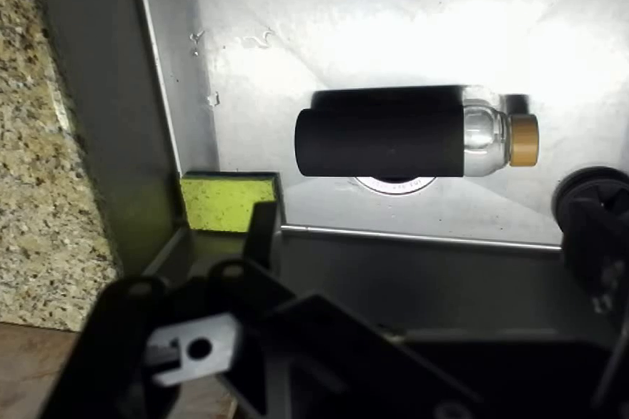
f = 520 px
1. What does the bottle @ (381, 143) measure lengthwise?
around 234 mm
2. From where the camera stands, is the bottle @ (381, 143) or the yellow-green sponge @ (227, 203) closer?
the bottle
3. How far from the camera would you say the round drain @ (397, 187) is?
around 611 mm
